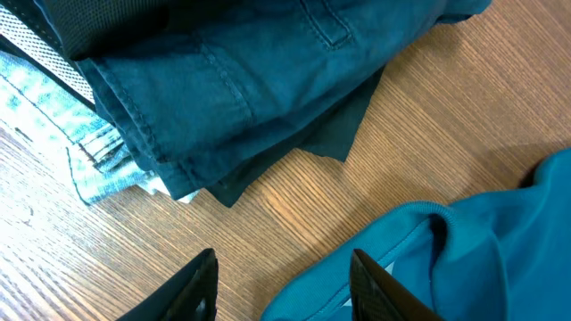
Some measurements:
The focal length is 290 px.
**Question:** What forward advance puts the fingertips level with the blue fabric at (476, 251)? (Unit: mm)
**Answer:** 82

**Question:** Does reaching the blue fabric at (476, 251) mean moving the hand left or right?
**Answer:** right

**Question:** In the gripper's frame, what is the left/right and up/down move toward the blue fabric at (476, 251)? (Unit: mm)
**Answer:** 134 right / 73 down

